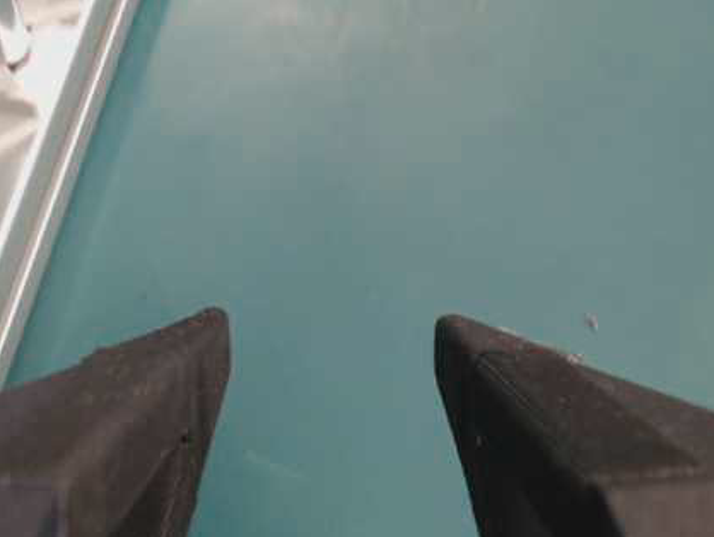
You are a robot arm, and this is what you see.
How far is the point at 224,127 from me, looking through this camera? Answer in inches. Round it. The point at 224,127 is at a depth of 10 in.
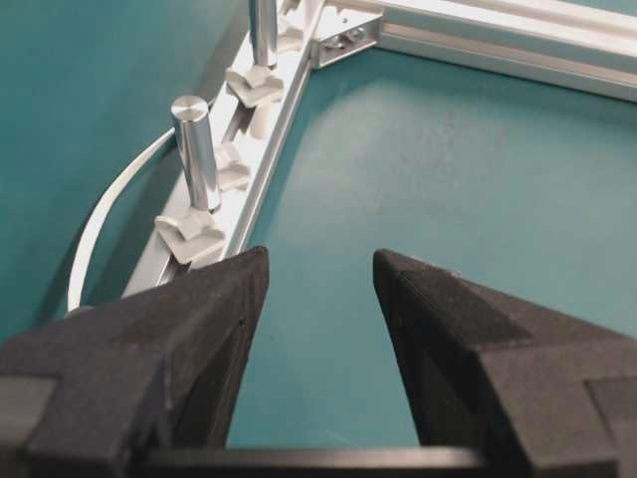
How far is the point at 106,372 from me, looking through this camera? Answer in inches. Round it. The point at 106,372 is at a depth of 3 in.
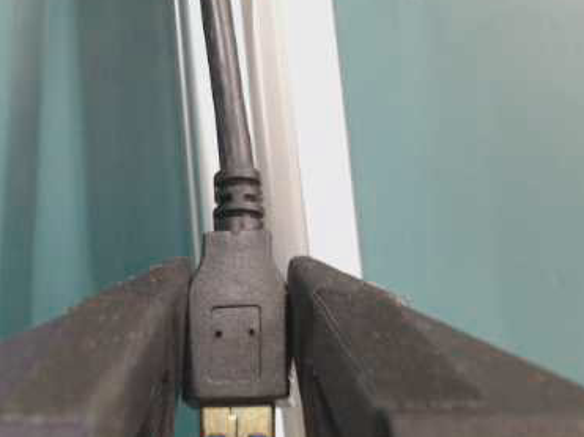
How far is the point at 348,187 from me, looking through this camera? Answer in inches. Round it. The point at 348,187 is at a depth of 8 in.
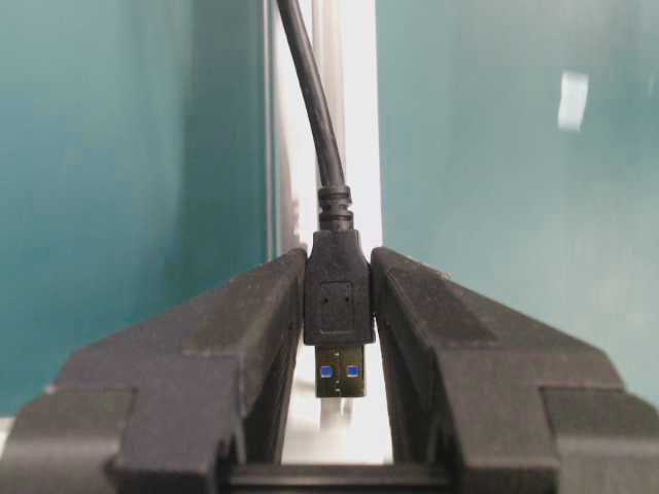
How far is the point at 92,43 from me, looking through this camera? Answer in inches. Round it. The point at 92,43 is at a depth of 8 in.
